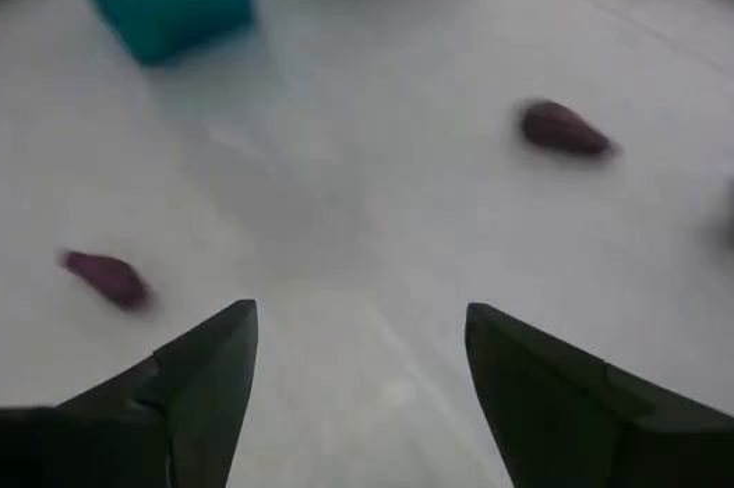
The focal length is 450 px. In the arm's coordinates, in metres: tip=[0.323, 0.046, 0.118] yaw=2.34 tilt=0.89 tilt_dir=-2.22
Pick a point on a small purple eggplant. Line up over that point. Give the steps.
Small purple eggplant: pixel (108, 273)
Going straight down, the gripper lands at: (390, 406)
Error right in the picture ≈ -0.149 m
Error up in the picture ≈ 0.068 m
Picture right, in the arm's axes = (cos(yaw), sin(yaw)) = (cos(2.34), sin(2.34)) = (-0.696, 0.718)
Picture up, in the arm's axes = (-sin(yaw), cos(yaw)) = (-0.718, -0.696)
Move = error right · picture right + error up · picture up = -0.149 · (-0.696, 0.718) + 0.068 · (-0.718, -0.696) = (0.055, -0.154) m
Target = tip + move = (0.323, 0.046) + (0.055, -0.154) = (0.378, -0.108) m
Distance to move = √(0.055² + (-0.154)²) = 0.164 m
Lined up already (within 0.02 m)? 0.164 ≥ 0.02, so no
